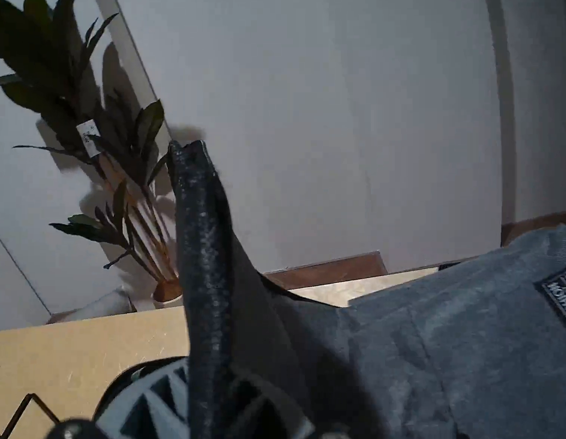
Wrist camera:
### What's farther from the viewpoint: the spot at [501, 16] or the spot at [547, 218]?
The spot at [547, 218].

### Identify the one closer to the camera: the spot at [387, 51] or the spot at [473, 237].
The spot at [387, 51].

### Tell me the distance between the camera and the spot at [78, 8].
Approx. 120 cm.

